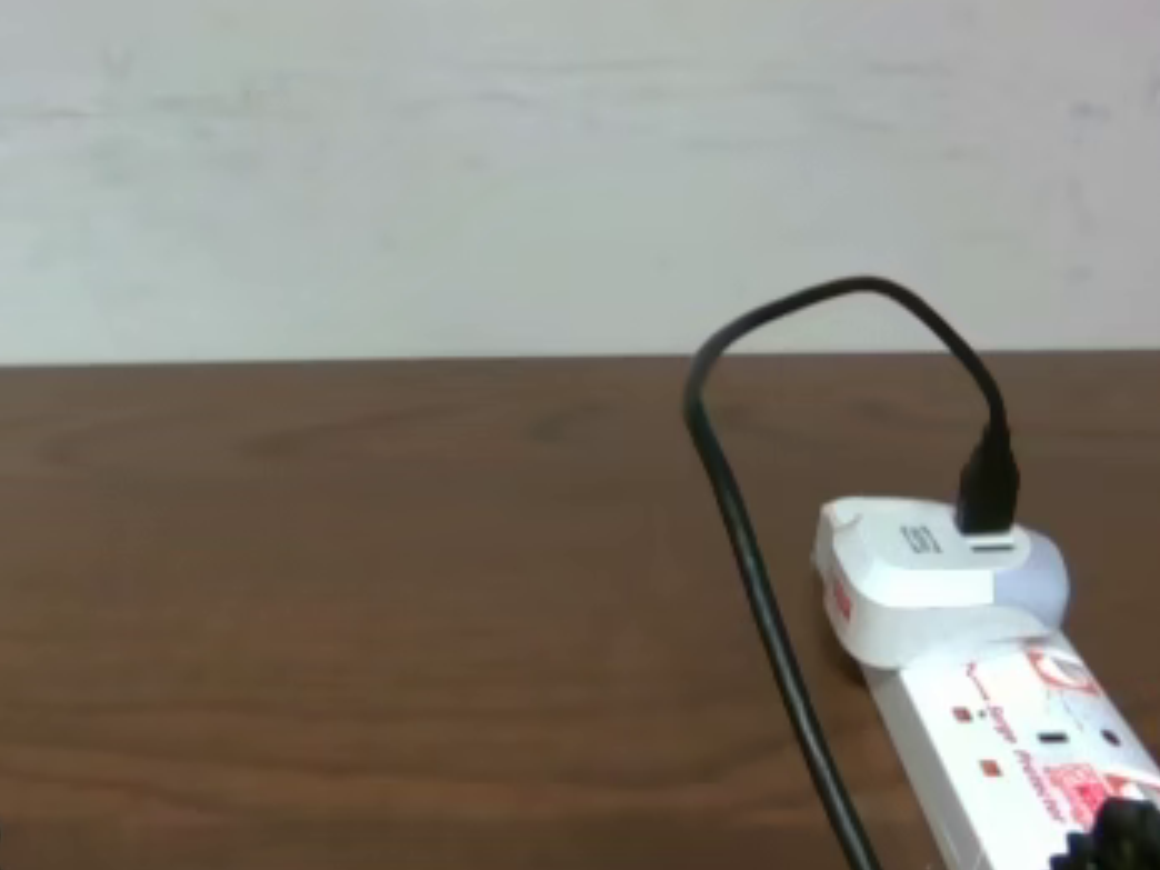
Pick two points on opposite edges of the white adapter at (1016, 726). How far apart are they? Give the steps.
Real span ≈ 6.5 cm
Opposite edges: (912, 775), (1100, 687)
Span in pixels = √((1100 - 912)² + (775 - 687)²) = 208 px
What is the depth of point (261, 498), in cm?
49.0
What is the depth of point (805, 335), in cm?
60.4
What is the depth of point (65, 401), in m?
0.588
